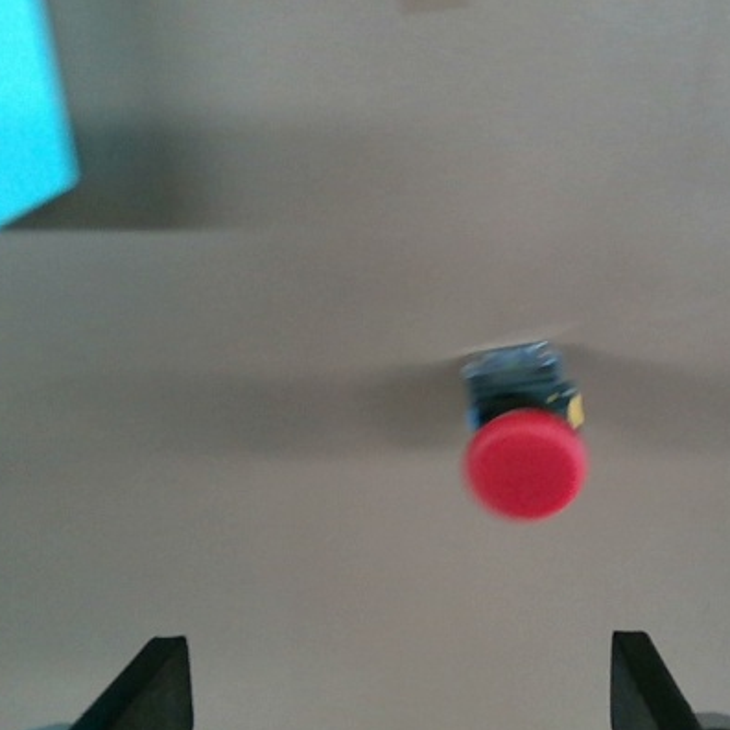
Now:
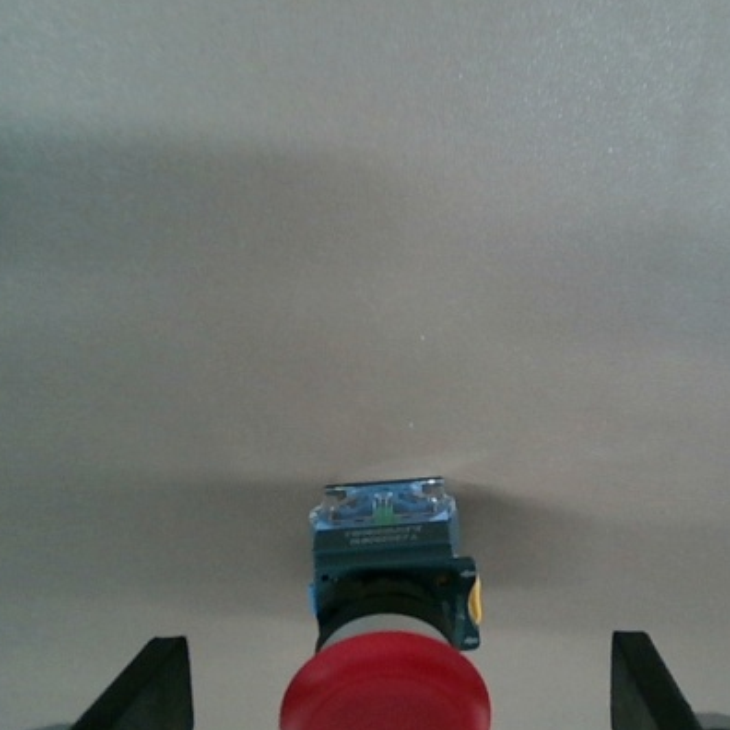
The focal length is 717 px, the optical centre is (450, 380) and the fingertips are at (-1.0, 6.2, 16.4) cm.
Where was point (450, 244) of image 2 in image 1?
[539, 179]
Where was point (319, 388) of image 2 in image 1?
[460, 287]
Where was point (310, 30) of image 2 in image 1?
[436, 50]
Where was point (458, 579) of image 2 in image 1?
[561, 397]
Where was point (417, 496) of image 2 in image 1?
[532, 354]
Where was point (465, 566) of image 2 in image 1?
[565, 388]
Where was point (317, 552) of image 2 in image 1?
[470, 388]
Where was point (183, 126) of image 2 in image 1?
[359, 121]
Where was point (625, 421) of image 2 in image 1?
[677, 291]
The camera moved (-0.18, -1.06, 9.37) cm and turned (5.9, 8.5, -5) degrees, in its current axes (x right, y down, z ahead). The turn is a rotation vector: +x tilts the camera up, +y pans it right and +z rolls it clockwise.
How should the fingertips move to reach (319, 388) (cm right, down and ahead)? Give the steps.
Same point in image 1: (460, 287)
Lens distortion: small
Corrected for the turn = (460, 287) rotated by (-5.9, -8.5, 5) degrees = (358, 357)
Shift in x = 358 - 319 = 39 px
Pixels from centre = 358 - 450 = -92 px
Depth = (focal length * move right - pixels from centre * move ahead) / shift = (717 * (-0.18) - (-92) * 9.37) / 39 = (-129.06 - (-862.04)) / 39 = 732.98 / 39 = 18.8 cm
Right of the camera = (x - centre x) * depth / focal length = (319 - 450) * 18.8 / 717 = -3.4 cm
Down from the camera = (y - centre y) * depth / focal length = (388 - 380) * 18.8 / 717 = 0.2 cm
Offset = (right, down, depth) - fingertips = (-3.4, 0.2, 18.8) - (-1.0, 6.2, 16.4) = (-2.4, -6.0, 2.4) cm
Between the fingers? no
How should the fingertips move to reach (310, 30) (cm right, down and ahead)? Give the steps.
Same point in image 1: (436, 50)
Lens distortion: small
Corrected for the turn = (436, 50) rotated by (-5.9, -8.5, 5) degrees = (356, 128)
Shift in y = 128 - 30 = 98 px
Pixels from centre = 128 - 380 = -252 px
Depth = (focal length * move down - pixels from centre * move ahead) / shift = (717 * (-1.06) - (-252) * 9.37) / 98 = (-760.02 - (-2361.24)) / 98 = 1601.22 / 98 = 16.3 cm
Right of the camera = (x - centre x) * depth / focal length = (310 - 450) * 16.3 / 717 = -3.2 cm
Down from the camera = (y - centre y) * depth / focal length = (30 - 380) * 16.3 / 717 = -8.0 cm
Offset = (right, down, depth) - fingertips = (-3.2, -8.0, 16.3) - (-1.0, 6.2, 16.4) = (-2.2, -14.2, -0.1) cm
Between the fingers? no
